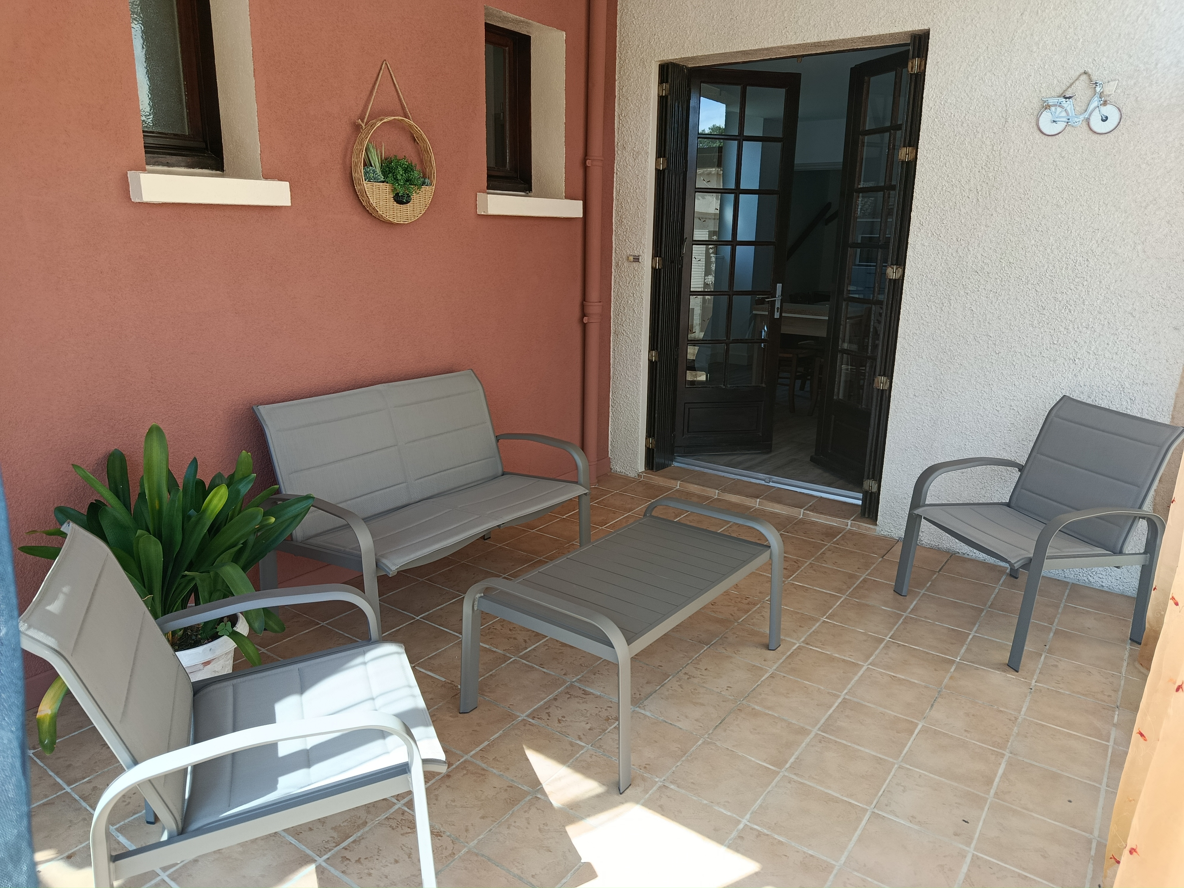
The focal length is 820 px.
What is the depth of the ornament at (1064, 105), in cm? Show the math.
Edges: (1038, 115), (1120, 112)
Actual size ≈ 33.4 cm
Size in the image = √((1120 - 1038)² + (115 - 112)²) = 82 px
Depth = focal length × actual size / size in the image = 820 × 33.4 / 82 = 334.0 cm
